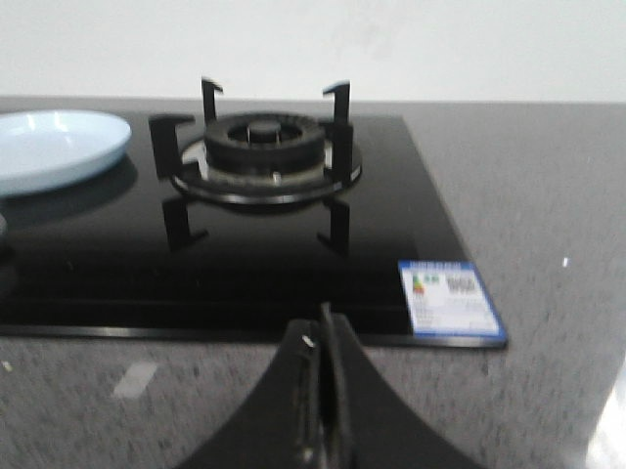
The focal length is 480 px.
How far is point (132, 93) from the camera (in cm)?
70.8
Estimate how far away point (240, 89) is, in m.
0.701
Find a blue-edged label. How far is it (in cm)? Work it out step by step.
Pixel: (450, 299)
Endpoints: (406, 303), (492, 303)
Apparent size = 492 − 406 = 86 px
Physical size ≈ 4.7 cm
Depth = focal length × physical size ÷ apparent size = 480 × 4.7 ÷ 86 = 26.2 cm
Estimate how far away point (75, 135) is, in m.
0.505
